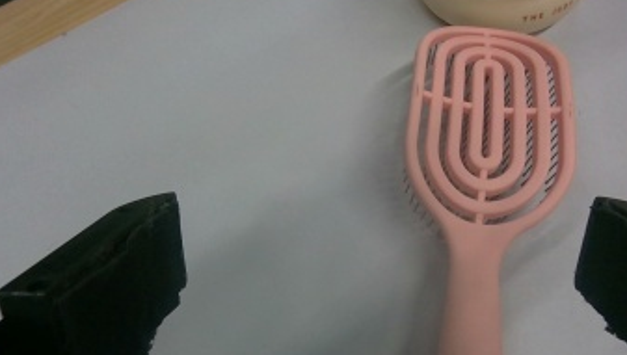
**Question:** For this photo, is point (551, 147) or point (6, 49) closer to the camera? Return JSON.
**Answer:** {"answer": "point (551, 147)"}

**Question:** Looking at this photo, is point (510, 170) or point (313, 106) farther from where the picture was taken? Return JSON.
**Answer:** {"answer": "point (313, 106)"}

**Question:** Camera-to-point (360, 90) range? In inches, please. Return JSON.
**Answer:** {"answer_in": 9.3}

